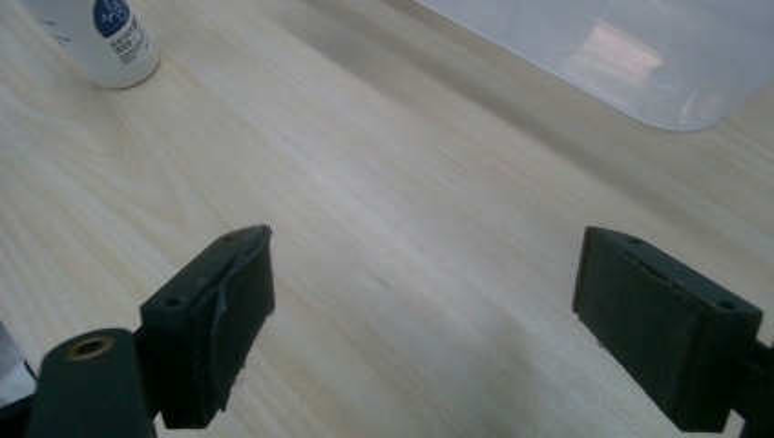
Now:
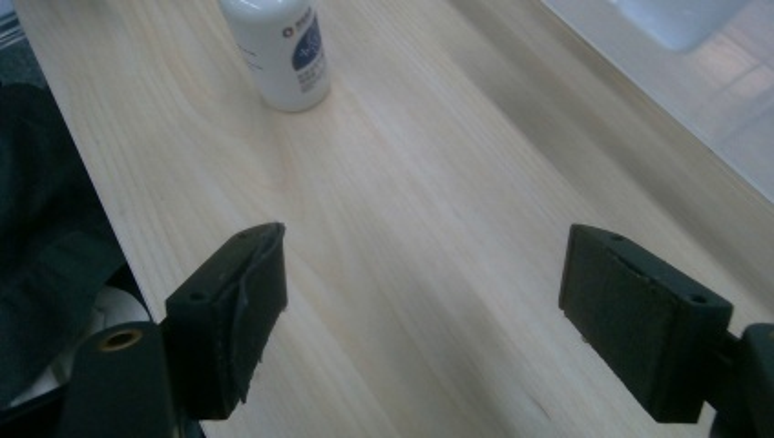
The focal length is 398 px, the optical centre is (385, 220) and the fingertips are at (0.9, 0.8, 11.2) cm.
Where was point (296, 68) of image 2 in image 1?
[105, 36]
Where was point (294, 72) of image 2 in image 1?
[104, 39]
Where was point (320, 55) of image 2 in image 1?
[131, 24]
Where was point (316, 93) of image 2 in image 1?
[143, 66]
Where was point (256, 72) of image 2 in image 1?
[67, 46]
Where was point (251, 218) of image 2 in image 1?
[89, 184]
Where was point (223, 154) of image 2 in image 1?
[57, 136]
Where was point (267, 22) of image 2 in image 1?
out of view
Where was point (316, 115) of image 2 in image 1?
[149, 88]
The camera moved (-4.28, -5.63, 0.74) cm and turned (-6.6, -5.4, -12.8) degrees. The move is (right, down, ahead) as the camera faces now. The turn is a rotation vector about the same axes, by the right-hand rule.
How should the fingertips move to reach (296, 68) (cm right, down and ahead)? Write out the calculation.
Match in image 1: (105, 36)
Lens distortion: small
Corrected for the turn = (105, 36) rotated by (6.6, 5.4, 12.8) degrees = (193, -66)
Shift in y = -66 − 68 = -134 px
Pixels from centre = -66 − 220 = -286 px
Depth = (focal length × move down − pixels from centre × move ahead) ÷ shift = (398 × (-5.63) − (-286) × 0.74) ÷ (-134) = (-2240.74 − (-211.64)) ÷ (-134) = -2029.1 ÷ (-134) = 15.1 cm
Right of the camera = (x − centre x) × depth ÷ focal length = (296 − 385) × 15.1 ÷ 398 = -3.4 cm
Down from the camera = (y − centre y) × depth ÷ focal length = (68 − 220) × 15.1 ÷ 398 = -5.8 cm
Offset = (right, down, depth) − fingertips = (-3.4, -5.8, 15.1) − (0.9, 0.8, 11.2) = (-4.3, -6.6, 3.9) cm
Between the fingers? no
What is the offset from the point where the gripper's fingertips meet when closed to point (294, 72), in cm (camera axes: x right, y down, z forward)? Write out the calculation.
Match in image 1: (104, 39)
Lens distortion: small
Corrected for the turn = (104, 39) rotated by (6.6, 5.4, 12.8) degrees = (191, -63)
Shift in y = -63 − 72 = -135 px
Pixels from centre = -63 − 220 = -283 px
Depth = (focal length × move down − pixels from centre × move ahead) ÷ shift = (398 × (-5.63) − (-283) × 0.74) ÷ (-135) = (-2240.74 − (-209.42)) ÷ (-135) = -2031.32 ÷ (-135) = 15.0 cm
Right of the camera = (x − centre x) × depth ÷ focal length = (294 − 385) × 15.0 ÷ 398 = -3.4 cm
Down from the camera = (y − centre y) × depth ÷ focal length = (72 − 220) × 15.0 ÷ 398 = -5.6 cm
Offset = (right, down, depth) − fingertips = (-3.4, -5.6, 15.0) − (0.9, 0.8, 11.2) = (-4.3, -6.4, 3.8) cm
Between the fingers? no
